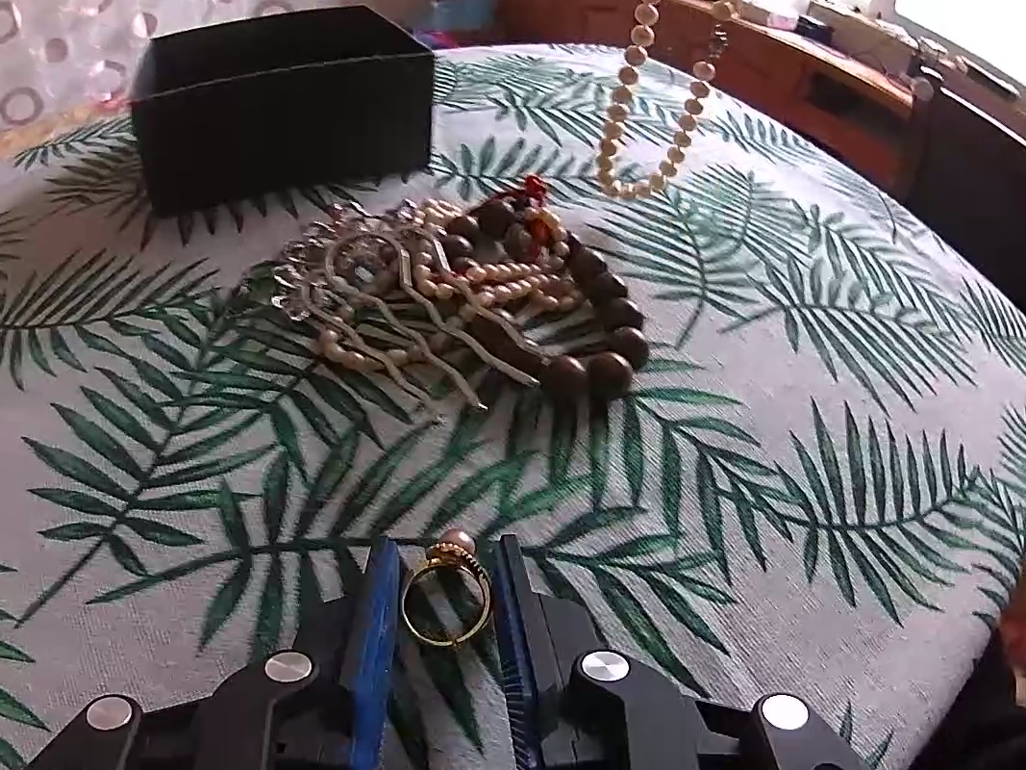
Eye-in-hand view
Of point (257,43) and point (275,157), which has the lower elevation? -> Point (275,157).
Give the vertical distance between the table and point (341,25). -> 4.7 cm.
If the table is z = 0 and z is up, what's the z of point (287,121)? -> 3.4 cm.
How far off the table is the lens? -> 12.5 cm.
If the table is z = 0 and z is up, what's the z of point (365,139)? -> 2.0 cm.
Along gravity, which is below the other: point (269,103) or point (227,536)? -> Point (227,536).
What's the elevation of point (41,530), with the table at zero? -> 0.0 cm.
